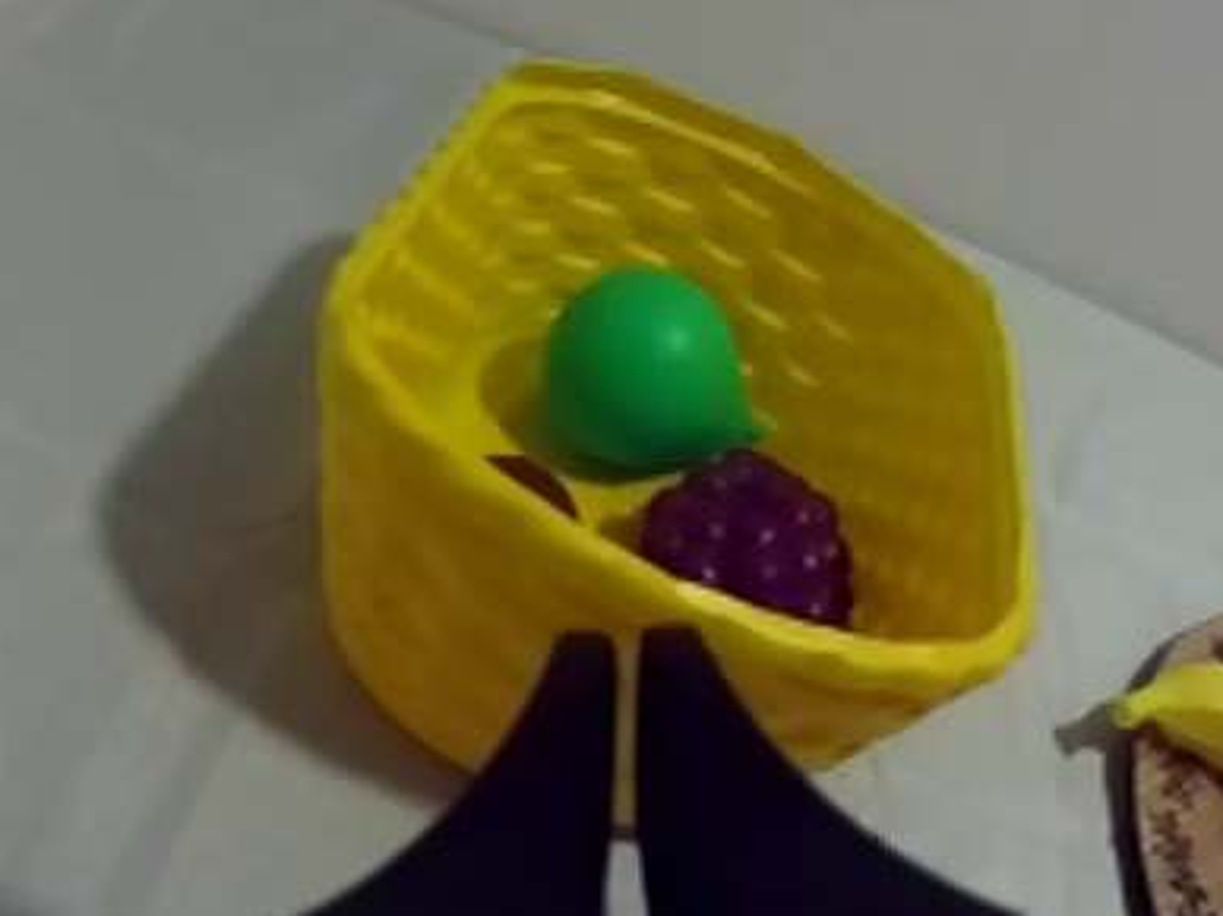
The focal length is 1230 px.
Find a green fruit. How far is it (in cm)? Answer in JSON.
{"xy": [646, 371], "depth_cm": 38.5}
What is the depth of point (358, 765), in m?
0.30
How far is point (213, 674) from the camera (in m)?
0.31
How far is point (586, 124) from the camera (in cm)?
40.9
